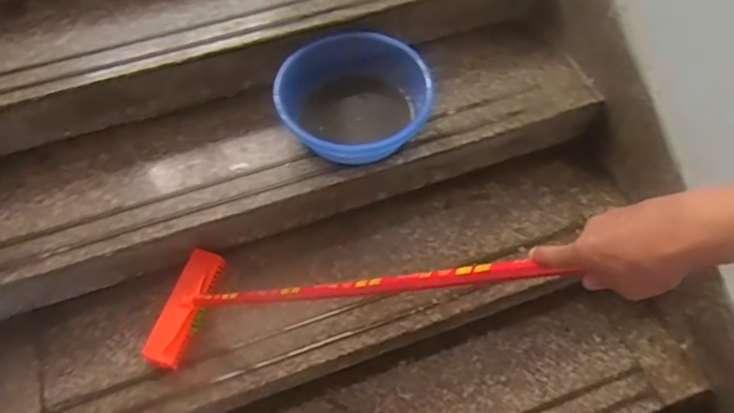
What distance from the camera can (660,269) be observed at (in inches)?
17.40

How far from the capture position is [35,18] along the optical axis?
3.584ft

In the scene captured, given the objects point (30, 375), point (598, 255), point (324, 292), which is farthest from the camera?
point (30, 375)

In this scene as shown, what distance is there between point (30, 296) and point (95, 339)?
0.14m

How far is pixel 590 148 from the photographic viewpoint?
1.22 meters

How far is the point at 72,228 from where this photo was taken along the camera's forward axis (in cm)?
101.0

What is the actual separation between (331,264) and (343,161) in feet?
0.77

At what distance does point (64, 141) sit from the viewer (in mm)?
1102

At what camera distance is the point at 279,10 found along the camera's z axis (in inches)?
44.78

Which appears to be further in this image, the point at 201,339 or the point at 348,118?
the point at 348,118

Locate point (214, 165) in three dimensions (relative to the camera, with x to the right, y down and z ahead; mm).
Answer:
(-311, -83, 1098)

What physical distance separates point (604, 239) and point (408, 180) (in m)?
0.74

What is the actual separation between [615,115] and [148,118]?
984 millimetres

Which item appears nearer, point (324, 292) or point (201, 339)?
point (324, 292)

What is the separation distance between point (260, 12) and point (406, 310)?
0.68 meters

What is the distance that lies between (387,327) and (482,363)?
0.26 m

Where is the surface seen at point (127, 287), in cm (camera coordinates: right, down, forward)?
(-50.0, 16.9, 112.2)

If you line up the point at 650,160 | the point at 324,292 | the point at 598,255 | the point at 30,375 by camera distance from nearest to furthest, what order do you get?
the point at 598,255 < the point at 324,292 < the point at 30,375 < the point at 650,160

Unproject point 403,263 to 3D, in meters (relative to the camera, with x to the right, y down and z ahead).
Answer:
(0.077, 0.121, 1.150)

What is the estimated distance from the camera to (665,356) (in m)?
1.18

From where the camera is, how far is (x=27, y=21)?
3.570ft

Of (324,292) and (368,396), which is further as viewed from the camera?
(368,396)

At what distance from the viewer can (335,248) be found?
119.3 centimetres
